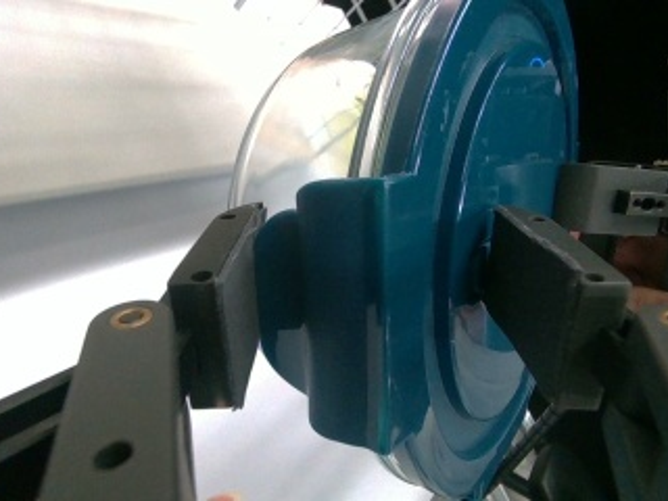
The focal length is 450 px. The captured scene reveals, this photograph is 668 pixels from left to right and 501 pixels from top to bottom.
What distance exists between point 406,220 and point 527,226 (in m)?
0.030

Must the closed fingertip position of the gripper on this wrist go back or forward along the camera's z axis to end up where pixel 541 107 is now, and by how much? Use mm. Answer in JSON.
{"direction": "forward", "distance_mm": 52}

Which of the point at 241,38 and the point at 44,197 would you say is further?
the point at 241,38

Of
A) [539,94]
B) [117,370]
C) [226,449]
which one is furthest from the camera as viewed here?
[226,449]

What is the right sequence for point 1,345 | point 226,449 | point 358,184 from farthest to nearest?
point 226,449
point 1,345
point 358,184

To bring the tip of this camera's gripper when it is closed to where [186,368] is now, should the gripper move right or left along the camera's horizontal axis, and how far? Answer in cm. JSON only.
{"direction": "left", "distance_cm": 3.3}

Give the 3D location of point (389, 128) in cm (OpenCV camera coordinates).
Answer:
(1.2, -2.5, 9.4)

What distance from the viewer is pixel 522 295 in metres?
0.097

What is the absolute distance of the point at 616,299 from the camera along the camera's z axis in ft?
0.247

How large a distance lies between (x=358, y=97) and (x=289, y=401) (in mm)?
229

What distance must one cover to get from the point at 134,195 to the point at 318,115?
7.39 inches

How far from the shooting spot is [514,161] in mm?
142

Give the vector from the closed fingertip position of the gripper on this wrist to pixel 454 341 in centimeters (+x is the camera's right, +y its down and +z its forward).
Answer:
(2.1, 2.7, 0.2)

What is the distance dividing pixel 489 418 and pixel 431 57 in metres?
0.119

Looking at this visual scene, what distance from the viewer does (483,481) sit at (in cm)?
15.3

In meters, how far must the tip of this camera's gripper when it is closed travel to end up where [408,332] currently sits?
0.027

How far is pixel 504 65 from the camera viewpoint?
0.119 m

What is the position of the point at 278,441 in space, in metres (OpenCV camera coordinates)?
(-0.034, 0.118, 0.279)

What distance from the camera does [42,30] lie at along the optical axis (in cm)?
27.1

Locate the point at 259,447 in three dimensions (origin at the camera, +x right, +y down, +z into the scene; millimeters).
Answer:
(-44, 117, 269)

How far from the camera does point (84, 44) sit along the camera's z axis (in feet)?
0.940

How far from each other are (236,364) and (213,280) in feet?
0.058

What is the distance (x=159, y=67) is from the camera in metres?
0.322

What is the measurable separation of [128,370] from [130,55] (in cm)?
30.6

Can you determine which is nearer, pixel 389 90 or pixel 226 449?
pixel 389 90

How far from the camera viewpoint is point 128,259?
0.263 meters

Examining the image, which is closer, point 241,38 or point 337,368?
point 337,368
